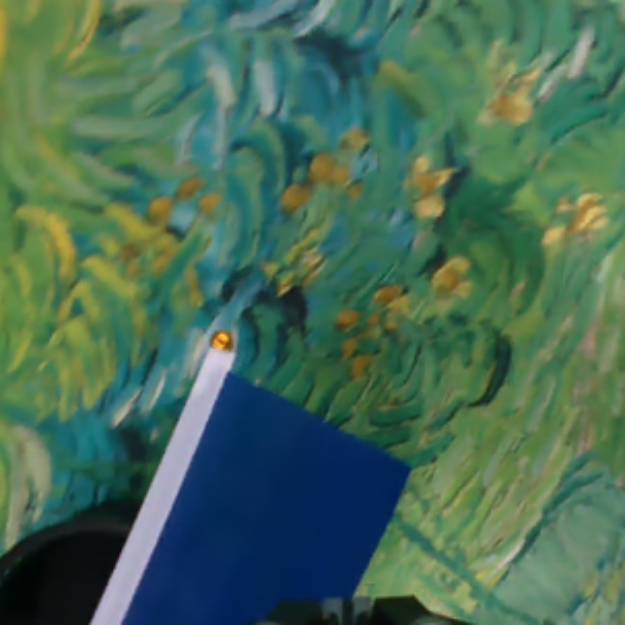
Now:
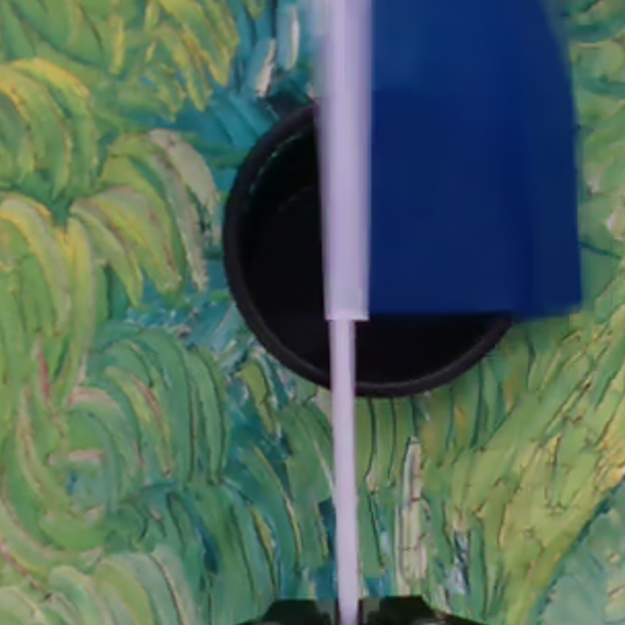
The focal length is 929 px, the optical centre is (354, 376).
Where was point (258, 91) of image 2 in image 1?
[114, 421]
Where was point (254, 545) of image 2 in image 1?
out of view
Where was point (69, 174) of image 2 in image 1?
out of view
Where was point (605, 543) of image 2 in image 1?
out of view
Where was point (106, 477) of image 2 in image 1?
out of view
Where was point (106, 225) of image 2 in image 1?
out of view
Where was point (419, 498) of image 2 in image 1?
out of view
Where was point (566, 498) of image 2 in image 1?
out of view
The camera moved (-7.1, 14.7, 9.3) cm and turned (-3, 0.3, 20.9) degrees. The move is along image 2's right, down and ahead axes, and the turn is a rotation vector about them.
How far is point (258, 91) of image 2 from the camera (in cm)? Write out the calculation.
In image 1: (114, 421)
Lens distortion: small
Corrected for the turn = (114, 421) rotated by (3, -0.3, -20.9) degrees = (133, 457)
Disparity in y = 457 - 91 = 366 px
Pixels from centre = 457 - 376 = 81 px
Depth = (focal length · move down - pixels from centre · move ahead) / disparity = (929 · 14.7 - 81 · 9.3) / 366 = (13656.3 - 753.3) / 366 = 12903 / 366 = 35.3 cm
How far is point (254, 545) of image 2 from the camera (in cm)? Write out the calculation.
In image 1: out of view, so can't triangulate
Estimated depth ≈ 35.0 cm
